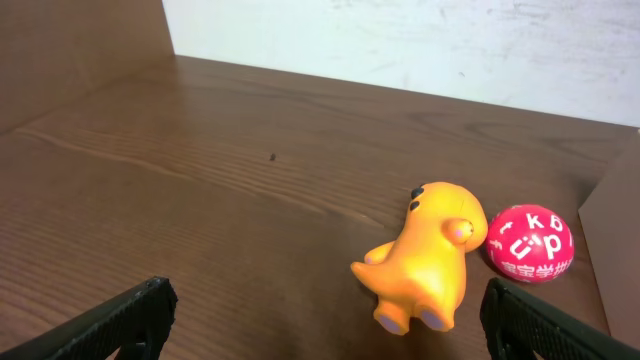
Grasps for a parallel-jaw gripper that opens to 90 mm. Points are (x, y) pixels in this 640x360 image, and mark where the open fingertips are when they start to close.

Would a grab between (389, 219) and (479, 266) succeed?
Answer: Yes

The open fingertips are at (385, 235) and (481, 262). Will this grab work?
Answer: Yes

